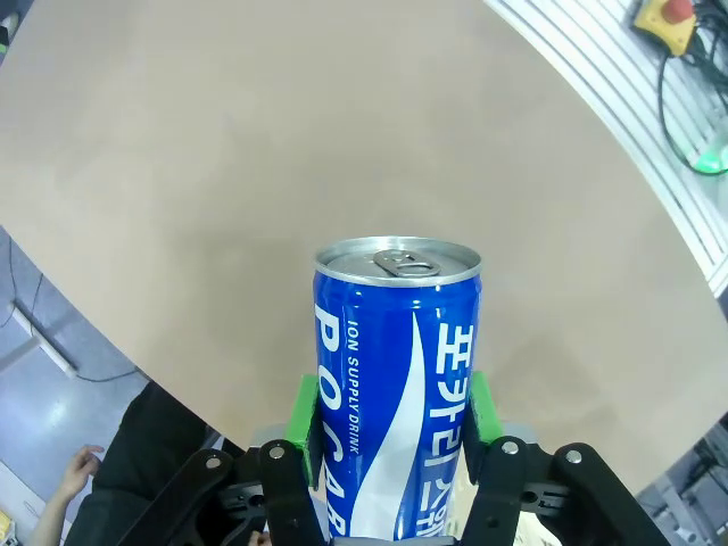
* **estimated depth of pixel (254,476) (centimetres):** 9.6
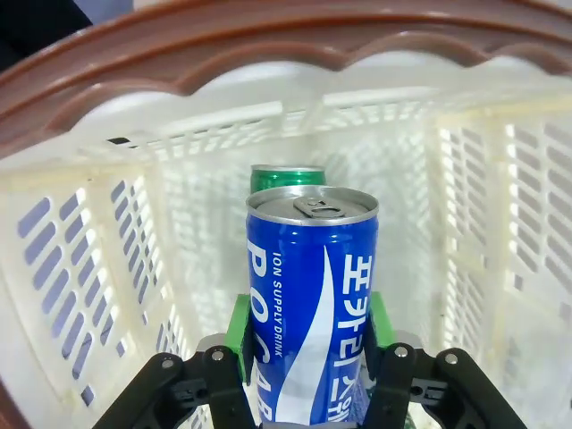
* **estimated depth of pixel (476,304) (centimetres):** 20.8
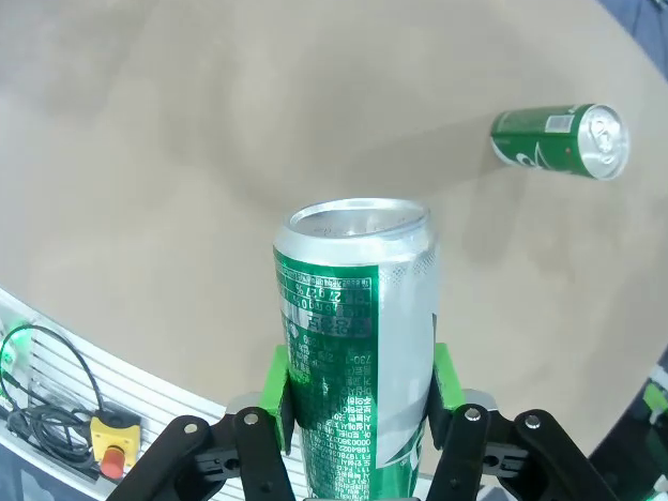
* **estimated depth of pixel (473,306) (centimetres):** 37.5
